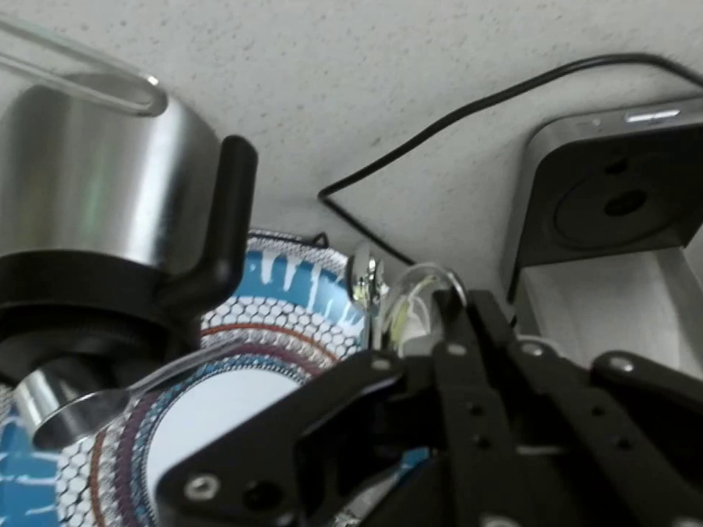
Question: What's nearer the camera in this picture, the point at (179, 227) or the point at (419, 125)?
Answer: the point at (179, 227)

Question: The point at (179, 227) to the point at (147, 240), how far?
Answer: 2.6 centimeters

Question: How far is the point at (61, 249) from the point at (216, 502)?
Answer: 24.7 centimeters

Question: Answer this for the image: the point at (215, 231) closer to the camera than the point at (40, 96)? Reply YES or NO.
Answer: YES

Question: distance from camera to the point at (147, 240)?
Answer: 31.4 centimeters

